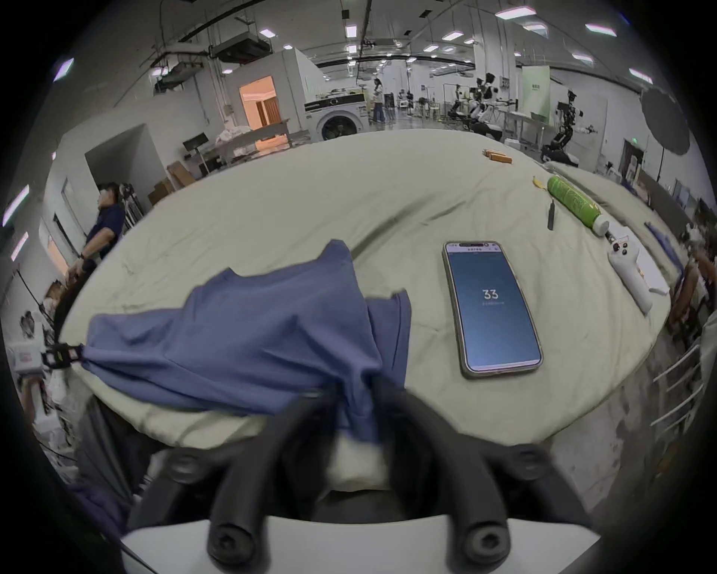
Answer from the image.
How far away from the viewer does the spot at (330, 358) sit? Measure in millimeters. 112 millimeters.
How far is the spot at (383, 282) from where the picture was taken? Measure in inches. Maybe 8.5 inches.
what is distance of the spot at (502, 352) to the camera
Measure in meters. Maybe 0.140 meters.
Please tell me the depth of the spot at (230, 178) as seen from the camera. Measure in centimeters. That's 69.2 centimeters.
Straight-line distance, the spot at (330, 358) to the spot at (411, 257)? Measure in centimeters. About 16.0 centimeters apart.
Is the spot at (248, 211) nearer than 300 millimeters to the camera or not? No
